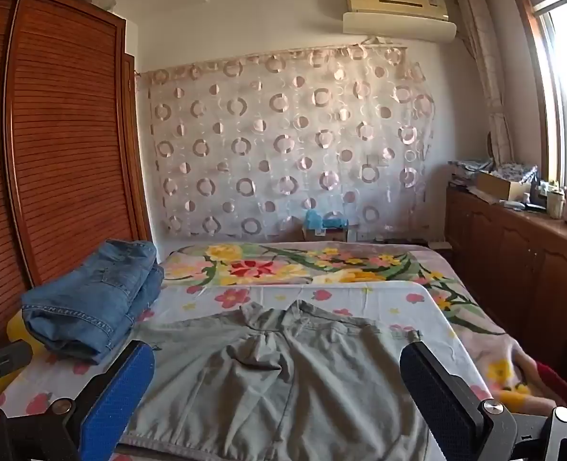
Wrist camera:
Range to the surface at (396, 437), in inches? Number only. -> 6.2
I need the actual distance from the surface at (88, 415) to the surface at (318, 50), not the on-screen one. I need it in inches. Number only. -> 90.5
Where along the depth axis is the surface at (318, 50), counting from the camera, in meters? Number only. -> 1.889
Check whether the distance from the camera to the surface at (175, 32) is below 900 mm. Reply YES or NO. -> NO
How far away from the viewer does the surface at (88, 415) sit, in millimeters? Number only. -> 56
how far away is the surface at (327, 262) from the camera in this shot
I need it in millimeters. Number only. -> 1249
